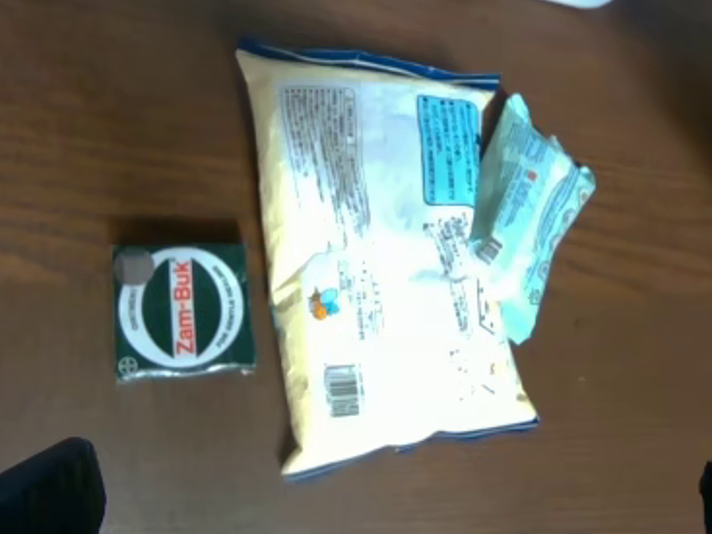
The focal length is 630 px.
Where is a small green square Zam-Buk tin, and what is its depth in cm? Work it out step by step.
Position in the image: (183, 282)
Endpoints: (115, 313), (248, 305)
Apparent size = sqrt((248 - 115)^2 + (313 - 305)^2) = 133 px
True size ≈ 5.9 cm
Depth = focal length * true size / apparent size = 630 * 5.9 / 133 = 27.9 cm
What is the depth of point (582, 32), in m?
0.436
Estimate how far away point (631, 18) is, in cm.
45.4
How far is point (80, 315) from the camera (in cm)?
30.0
